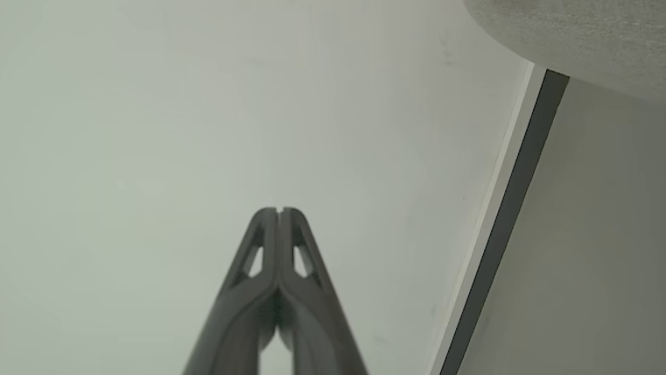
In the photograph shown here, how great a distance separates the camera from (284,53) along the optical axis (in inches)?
24.04

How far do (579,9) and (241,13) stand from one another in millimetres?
446

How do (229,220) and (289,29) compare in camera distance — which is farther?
(229,220)

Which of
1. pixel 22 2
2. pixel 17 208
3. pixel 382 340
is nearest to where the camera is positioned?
pixel 22 2

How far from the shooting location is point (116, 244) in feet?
2.244

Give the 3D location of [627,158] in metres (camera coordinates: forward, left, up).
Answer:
(0.604, -0.389, 0.039)

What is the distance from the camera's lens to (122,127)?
0.608 metres

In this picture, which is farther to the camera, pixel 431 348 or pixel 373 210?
pixel 431 348

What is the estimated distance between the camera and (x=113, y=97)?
587mm

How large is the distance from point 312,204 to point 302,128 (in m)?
0.134

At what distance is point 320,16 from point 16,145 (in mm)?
491

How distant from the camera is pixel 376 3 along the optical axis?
0.608m

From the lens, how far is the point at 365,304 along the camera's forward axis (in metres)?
0.831

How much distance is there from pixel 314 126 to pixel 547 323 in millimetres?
493

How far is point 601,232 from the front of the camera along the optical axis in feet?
2.087

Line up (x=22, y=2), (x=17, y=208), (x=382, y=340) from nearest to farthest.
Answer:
(x=22, y=2) → (x=17, y=208) → (x=382, y=340)

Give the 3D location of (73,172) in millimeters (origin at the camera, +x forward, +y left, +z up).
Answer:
(620, 406, 24)

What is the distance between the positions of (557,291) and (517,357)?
15.5cm

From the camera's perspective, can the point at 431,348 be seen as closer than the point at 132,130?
No

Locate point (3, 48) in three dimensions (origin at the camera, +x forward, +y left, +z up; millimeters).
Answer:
(531, 453, 193)

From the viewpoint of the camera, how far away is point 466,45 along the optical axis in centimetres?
65.8

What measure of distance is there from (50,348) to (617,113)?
1025mm

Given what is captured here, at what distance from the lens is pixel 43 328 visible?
72.6 centimetres
